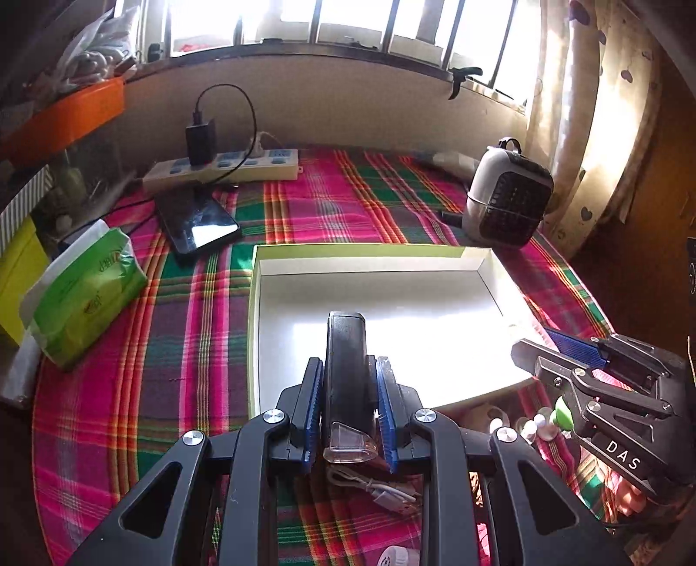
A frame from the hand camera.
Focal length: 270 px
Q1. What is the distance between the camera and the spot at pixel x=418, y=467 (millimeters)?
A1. 63 millimeters or so.

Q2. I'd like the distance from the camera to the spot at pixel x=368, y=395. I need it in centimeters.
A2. Somewhere near 10.1 centimeters.

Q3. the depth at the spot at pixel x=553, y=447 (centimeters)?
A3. 16.0 centimeters.

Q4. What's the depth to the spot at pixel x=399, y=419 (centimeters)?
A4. 7.6 centimeters or so.

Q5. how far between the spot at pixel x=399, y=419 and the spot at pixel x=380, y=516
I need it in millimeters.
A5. My estimate is 113 millimeters.

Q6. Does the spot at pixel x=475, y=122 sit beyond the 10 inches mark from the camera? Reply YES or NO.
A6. YES

